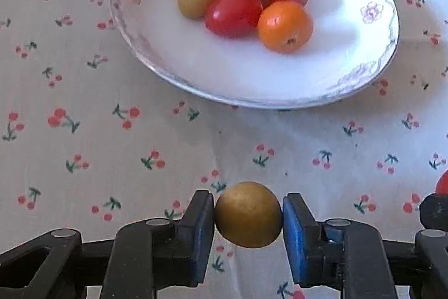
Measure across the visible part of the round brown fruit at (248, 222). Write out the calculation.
Actual span ≈ 2.3 cm
Edges: (248, 181), (248, 247)
Span in the image = 247 - 181 = 66 px
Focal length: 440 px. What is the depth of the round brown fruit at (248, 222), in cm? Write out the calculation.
Distance = focal length * actual span / span in the image = 440 * 2.3 / 66 = 15.3 cm
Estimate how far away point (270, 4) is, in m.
0.279
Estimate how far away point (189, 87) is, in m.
0.212
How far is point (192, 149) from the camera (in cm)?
23.3
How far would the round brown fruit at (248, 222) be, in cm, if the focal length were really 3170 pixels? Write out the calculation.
Distance = focal length * actual span / span in the image = 3170 * 2.3 / 66 = 110.5 cm
